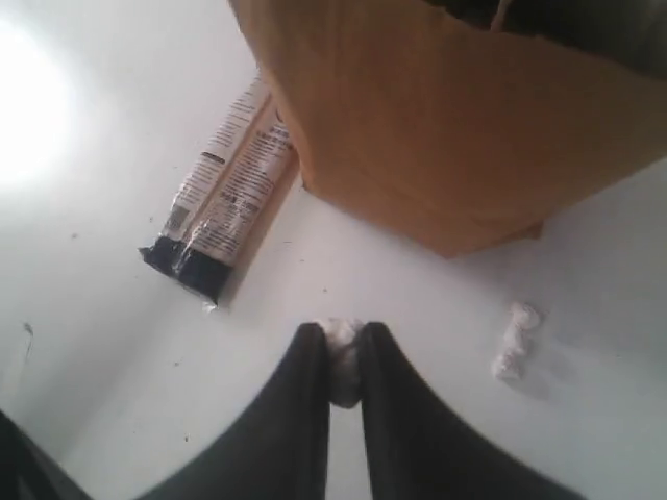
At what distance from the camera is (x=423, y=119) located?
0.245m

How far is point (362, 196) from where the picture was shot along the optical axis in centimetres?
36.9

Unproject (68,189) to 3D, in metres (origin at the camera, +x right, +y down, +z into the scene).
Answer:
(-0.269, -0.040, 0.527)

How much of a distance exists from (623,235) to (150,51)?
0.511 meters

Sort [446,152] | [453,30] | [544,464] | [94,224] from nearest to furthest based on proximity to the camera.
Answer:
1. [453,30]
2. [446,152]
3. [544,464]
4. [94,224]

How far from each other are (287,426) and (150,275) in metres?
0.417

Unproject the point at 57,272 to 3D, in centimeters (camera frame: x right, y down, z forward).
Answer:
(-25.8, 4.2, 48.6)

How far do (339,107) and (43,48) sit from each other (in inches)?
20.57

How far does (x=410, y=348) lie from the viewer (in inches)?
15.04

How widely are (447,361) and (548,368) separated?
0.067m

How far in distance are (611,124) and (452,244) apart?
0.552 feet

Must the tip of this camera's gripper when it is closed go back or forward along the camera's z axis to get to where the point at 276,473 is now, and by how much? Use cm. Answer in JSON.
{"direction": "back", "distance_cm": 5.8}

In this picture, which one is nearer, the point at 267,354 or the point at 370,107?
the point at 370,107

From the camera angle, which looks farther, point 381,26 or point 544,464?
point 544,464

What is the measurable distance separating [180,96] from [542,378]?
1.423 feet

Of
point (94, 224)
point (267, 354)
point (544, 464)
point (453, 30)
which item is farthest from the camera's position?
point (94, 224)

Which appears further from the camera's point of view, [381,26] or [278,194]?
[278,194]

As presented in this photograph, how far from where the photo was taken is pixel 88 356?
44.2 centimetres

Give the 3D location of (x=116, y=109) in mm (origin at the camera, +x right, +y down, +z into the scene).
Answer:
(-234, -128, 560)

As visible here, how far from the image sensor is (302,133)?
1.129ft

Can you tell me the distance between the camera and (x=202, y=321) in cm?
43.1

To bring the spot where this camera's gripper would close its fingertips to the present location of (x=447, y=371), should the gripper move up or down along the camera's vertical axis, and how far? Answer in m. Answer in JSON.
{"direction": "down", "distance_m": 0.071}

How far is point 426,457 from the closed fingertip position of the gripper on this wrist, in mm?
53

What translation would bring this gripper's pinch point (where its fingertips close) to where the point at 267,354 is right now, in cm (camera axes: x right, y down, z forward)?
(-5.1, 6.8, 28.5)

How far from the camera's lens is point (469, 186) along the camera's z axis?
0.882 feet

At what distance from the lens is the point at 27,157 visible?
1.838 ft

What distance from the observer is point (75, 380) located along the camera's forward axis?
0.435 metres
